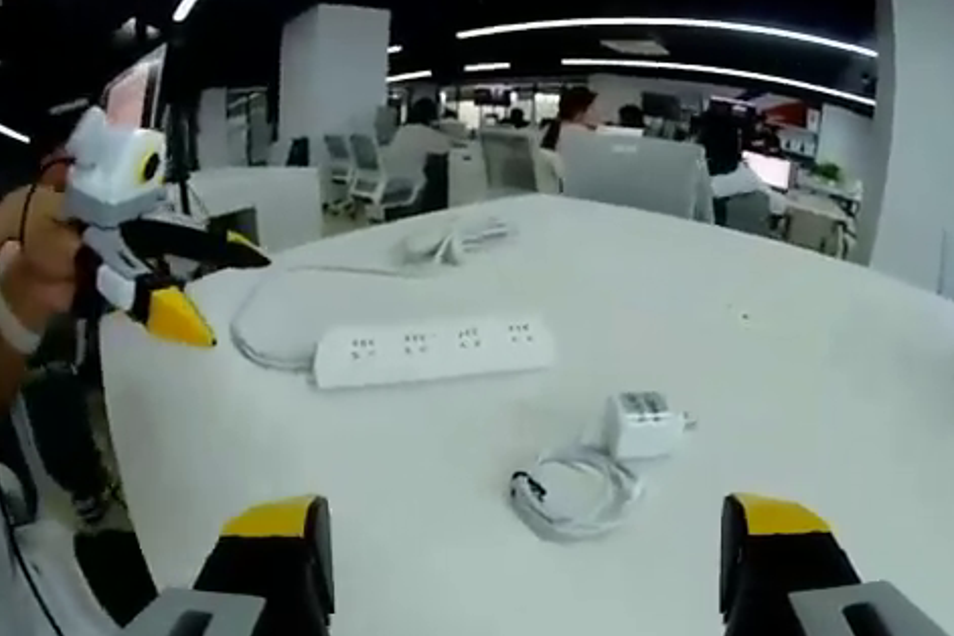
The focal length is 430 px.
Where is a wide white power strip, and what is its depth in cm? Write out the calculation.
Position in the image: (493, 343)
Opposite edges: (314, 359), (554, 341)
Apparent size = √((554 − 314)² + (359 − 341)²) = 241 px
Actual size ≈ 20.6 cm
Depth = focal length × actual size / apparent size = 430 × 20.6 / 241 = 36.8 cm
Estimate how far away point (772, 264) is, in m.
0.723
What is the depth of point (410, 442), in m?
0.278
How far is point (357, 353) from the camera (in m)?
0.329
